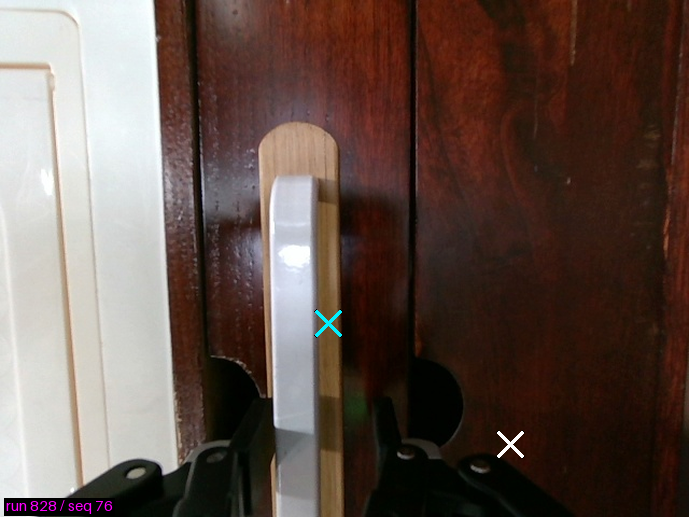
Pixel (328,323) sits six inches from the camera.
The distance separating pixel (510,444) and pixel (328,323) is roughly four inches.
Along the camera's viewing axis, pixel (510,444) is seven inches out.
